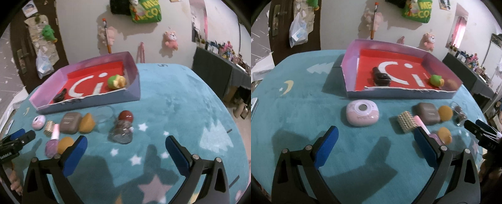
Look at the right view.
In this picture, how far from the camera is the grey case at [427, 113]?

6.4 inches

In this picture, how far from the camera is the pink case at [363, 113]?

5.4 inches

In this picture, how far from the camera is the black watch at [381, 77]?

8.1 inches

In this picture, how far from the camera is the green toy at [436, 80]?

9.6 inches

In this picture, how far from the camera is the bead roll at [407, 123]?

5.6 inches

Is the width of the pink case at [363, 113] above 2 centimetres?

yes

